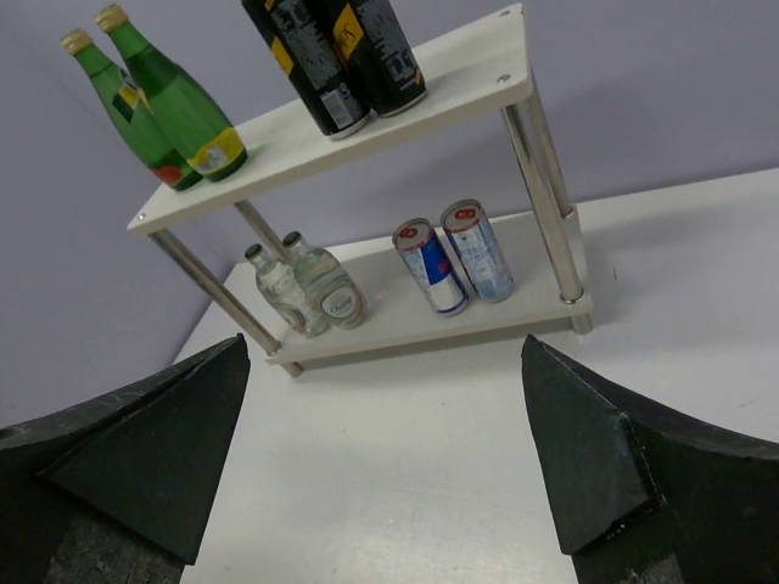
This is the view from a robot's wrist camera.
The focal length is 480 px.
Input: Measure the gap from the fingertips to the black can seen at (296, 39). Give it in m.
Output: I'd put it at 0.357 m.
